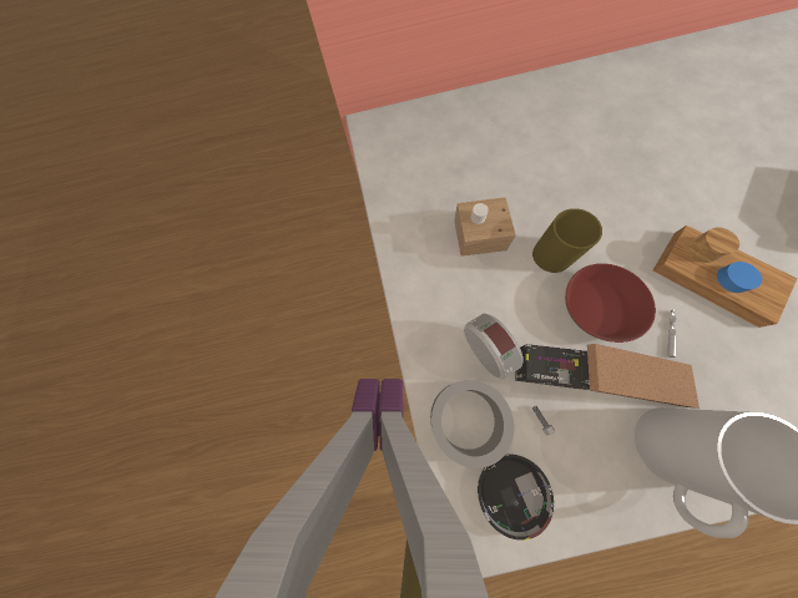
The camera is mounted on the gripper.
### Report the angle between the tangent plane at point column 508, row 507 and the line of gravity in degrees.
90 degrees

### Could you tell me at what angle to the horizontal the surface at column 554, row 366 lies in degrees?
0 degrees

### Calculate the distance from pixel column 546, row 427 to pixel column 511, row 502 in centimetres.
10 centimeters

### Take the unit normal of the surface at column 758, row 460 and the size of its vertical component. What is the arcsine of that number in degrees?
0 degrees

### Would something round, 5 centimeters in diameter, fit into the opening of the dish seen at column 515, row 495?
yes

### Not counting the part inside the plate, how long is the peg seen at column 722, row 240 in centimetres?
3 centimeters

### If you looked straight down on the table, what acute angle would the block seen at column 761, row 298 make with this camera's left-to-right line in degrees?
38 degrees

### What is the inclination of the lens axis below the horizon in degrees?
71 degrees

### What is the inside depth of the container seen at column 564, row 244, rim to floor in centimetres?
7 centimeters

